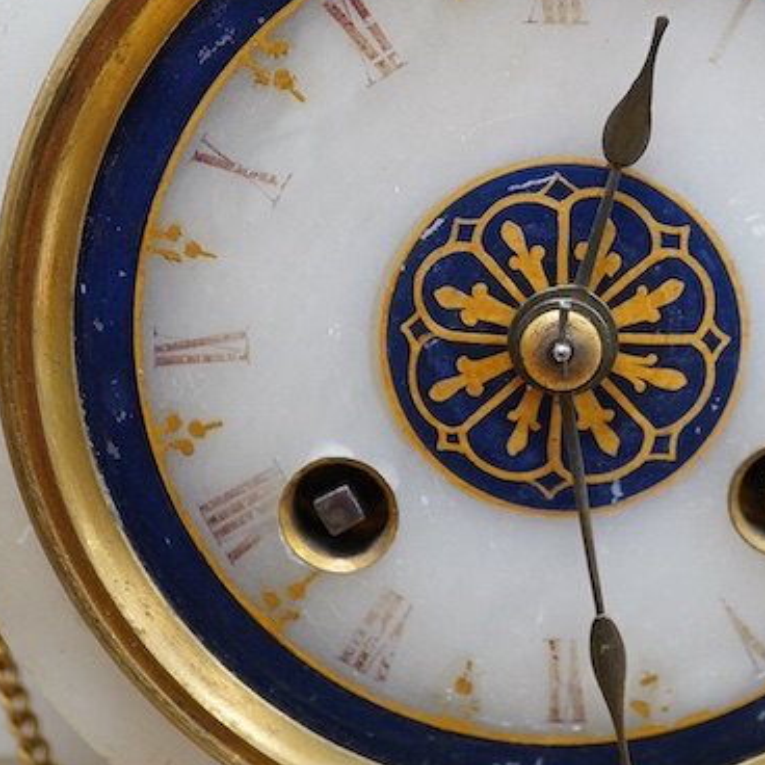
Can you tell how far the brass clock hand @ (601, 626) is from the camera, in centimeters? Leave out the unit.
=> 32.9
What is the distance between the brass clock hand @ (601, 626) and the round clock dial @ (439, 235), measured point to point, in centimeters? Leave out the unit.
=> 4.5
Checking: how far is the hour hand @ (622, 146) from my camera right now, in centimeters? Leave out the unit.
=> 32.7
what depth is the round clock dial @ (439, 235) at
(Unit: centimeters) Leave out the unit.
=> 33.9
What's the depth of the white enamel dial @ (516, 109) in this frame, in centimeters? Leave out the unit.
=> 33.8
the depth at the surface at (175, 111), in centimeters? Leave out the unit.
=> 33.5
